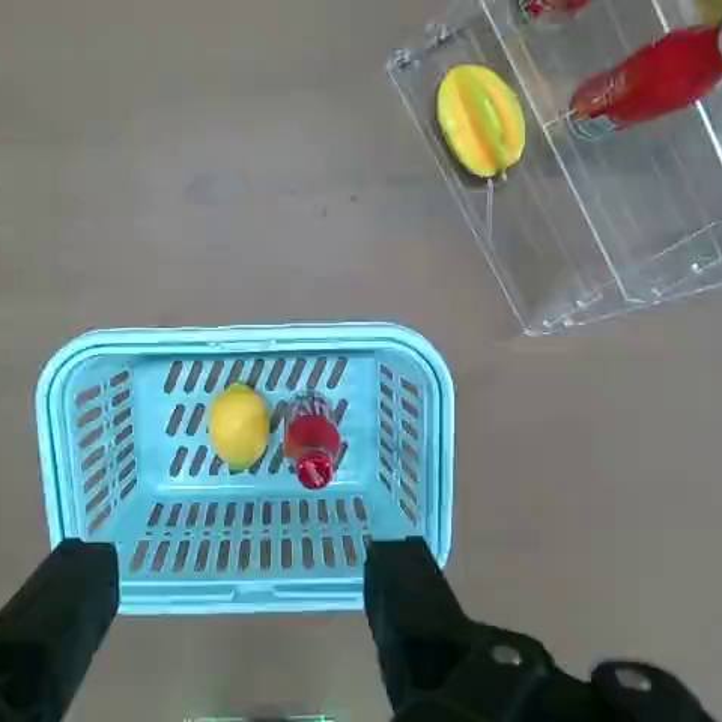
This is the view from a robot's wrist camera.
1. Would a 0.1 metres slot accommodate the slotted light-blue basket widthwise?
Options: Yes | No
No
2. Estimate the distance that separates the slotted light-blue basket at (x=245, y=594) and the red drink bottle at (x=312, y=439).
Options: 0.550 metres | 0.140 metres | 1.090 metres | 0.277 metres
0.140 metres
